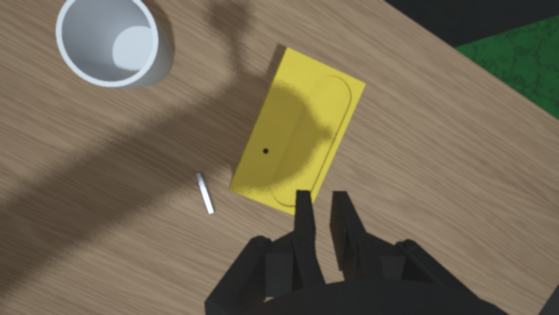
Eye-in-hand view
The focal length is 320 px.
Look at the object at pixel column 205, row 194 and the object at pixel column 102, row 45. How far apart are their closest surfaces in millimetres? 103
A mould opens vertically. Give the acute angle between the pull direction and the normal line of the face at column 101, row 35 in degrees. 84
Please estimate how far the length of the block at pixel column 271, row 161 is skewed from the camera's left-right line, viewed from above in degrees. 67
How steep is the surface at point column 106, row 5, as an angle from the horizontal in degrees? 86
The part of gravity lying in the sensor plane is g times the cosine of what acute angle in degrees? 80
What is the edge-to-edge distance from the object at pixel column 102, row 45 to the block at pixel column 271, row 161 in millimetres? 96
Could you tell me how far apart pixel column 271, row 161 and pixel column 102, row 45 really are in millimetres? 200
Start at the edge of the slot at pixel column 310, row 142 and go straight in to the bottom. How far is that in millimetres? 4
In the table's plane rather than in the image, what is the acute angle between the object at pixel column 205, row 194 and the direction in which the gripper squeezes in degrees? 73
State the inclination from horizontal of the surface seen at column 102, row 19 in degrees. 85
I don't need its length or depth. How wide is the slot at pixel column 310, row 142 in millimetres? 39
